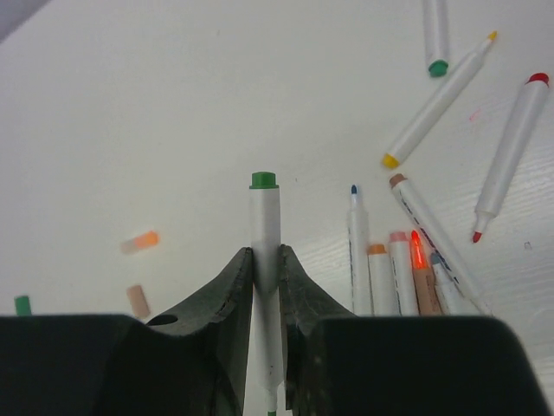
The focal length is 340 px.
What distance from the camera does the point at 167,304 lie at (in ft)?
1.035

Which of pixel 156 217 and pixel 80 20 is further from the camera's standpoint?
pixel 80 20

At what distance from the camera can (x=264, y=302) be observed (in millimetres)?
143

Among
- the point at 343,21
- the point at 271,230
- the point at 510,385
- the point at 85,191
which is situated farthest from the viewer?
the point at 85,191

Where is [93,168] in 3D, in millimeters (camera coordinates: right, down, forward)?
(-207, -47, 380)

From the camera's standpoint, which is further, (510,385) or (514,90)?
(514,90)

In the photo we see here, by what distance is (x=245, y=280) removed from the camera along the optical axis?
4.26 inches

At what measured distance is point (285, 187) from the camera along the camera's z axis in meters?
0.280

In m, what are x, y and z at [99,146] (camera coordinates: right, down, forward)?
(-0.201, -0.072, 0.381)

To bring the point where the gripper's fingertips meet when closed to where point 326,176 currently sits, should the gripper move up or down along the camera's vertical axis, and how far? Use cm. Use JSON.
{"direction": "up", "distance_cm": 4.6}

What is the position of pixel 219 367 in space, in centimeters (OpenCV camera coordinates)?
(-1.1, 2.9, 6.3)

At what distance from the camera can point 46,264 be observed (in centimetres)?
39.4

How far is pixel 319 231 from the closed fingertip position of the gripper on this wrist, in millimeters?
120

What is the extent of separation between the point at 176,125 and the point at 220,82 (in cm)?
6.1

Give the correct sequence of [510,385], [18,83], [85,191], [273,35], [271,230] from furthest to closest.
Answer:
[18,83], [85,191], [273,35], [271,230], [510,385]

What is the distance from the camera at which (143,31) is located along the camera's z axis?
373mm

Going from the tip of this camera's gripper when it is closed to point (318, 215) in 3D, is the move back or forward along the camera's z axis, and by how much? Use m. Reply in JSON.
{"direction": "forward", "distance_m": 0.116}

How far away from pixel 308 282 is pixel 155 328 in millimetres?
48

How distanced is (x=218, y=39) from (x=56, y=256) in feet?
0.983

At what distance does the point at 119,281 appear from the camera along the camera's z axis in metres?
0.344

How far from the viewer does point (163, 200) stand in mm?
332

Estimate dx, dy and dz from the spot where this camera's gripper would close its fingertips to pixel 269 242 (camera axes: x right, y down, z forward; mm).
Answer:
(2, -6, -10)

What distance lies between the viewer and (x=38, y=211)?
16.26 inches

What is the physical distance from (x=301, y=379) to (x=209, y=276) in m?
0.252

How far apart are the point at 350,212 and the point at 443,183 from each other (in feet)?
0.219

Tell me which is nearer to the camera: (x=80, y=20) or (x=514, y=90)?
(x=514, y=90)

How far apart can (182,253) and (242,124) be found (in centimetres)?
13.0
